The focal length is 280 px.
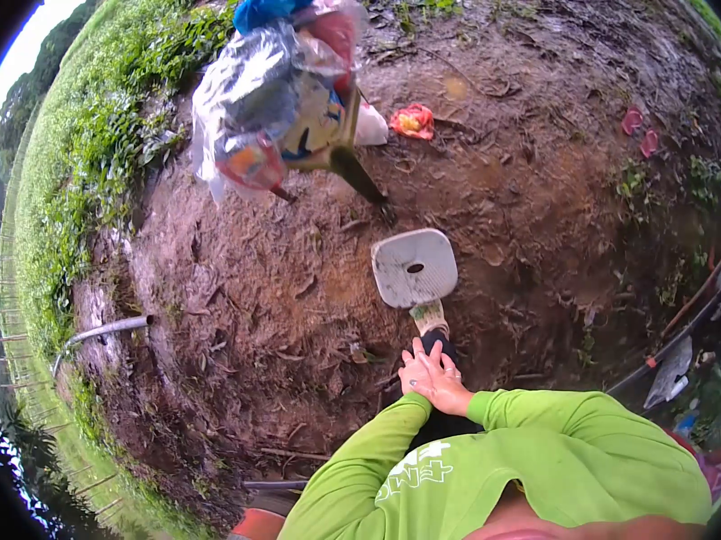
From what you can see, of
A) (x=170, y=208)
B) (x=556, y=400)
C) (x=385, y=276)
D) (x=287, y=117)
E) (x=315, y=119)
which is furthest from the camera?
(x=170, y=208)

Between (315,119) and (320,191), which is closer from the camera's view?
(315,119)

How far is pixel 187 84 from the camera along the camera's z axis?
4.238 ft

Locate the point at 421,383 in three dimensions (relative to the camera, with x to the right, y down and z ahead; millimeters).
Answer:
(116, 222, 495)

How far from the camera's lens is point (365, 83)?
1.042 meters

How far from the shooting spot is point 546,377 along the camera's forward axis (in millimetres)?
1059

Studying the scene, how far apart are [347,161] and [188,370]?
1448 millimetres

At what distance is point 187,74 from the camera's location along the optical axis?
1.264 meters

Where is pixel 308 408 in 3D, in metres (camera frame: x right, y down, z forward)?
(-0.273, 0.707, 1.274)

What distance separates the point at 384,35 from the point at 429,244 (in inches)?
47.73

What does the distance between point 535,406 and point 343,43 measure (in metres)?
0.840

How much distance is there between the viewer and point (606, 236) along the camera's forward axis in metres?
0.869

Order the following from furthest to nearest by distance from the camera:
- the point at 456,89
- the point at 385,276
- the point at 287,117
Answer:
the point at 456,89
the point at 385,276
the point at 287,117

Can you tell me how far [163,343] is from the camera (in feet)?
4.193

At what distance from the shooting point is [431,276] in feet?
2.848

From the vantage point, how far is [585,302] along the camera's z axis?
0.960m

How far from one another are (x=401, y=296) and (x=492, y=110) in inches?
34.23

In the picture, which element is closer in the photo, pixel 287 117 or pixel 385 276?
pixel 287 117

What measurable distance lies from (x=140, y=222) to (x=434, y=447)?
2.010m

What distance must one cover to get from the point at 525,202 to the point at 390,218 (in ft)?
1.820

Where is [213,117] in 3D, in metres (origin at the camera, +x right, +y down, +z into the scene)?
(-0.319, -0.323, 0.465)

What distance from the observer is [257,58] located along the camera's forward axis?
0.433 metres

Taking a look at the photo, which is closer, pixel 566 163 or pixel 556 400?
pixel 556 400
